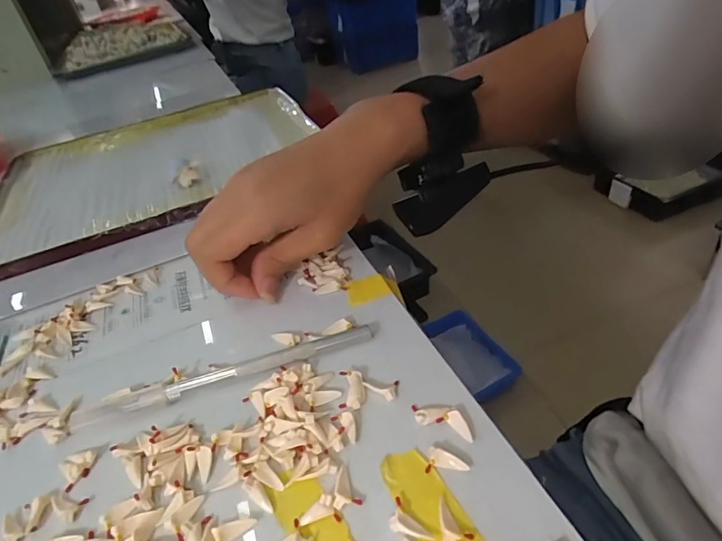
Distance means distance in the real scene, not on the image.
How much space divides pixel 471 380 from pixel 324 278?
92.0 cm

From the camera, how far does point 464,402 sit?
0.654 ft

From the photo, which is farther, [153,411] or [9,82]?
[9,82]

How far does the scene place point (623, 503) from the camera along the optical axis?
29.7 centimetres

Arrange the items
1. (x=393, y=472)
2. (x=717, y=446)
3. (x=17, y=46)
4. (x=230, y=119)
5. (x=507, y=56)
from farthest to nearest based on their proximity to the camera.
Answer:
(x=17, y=46) > (x=230, y=119) > (x=507, y=56) > (x=717, y=446) > (x=393, y=472)

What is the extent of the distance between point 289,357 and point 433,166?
0.155 m

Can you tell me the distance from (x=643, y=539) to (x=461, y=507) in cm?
19.5

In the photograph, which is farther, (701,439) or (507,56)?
(507,56)

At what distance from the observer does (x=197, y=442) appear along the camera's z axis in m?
0.199

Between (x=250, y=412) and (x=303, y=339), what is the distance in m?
0.047

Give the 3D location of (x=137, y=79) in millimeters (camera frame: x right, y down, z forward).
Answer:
(-418, -358, 826)

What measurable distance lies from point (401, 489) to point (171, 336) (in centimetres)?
15.7

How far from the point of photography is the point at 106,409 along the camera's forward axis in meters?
0.210

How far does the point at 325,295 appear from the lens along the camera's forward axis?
0.866 ft

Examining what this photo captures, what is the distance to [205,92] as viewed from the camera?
78.4 centimetres

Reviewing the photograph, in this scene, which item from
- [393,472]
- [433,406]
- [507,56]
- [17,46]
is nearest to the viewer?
[393,472]

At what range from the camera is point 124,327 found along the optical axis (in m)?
0.266

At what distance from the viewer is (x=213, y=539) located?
6.50 inches

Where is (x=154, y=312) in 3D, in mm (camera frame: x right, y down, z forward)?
(-127, 26, 273)

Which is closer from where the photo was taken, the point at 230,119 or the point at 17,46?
the point at 230,119

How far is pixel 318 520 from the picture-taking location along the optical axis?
168 mm

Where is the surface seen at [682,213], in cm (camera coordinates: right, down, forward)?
(101.1, -18.1, 143.5)

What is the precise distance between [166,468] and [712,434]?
257mm
